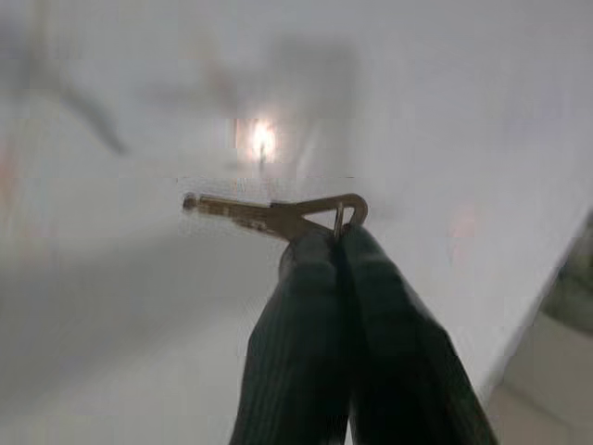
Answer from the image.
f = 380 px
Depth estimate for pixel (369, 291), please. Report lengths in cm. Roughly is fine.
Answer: 7
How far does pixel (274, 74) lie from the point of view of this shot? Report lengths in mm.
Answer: 186
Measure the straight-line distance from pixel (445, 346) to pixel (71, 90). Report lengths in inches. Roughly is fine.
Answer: 6
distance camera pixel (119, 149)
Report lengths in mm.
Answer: 161
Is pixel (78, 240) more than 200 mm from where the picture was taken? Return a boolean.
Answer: false
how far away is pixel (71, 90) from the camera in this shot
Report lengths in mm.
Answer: 143
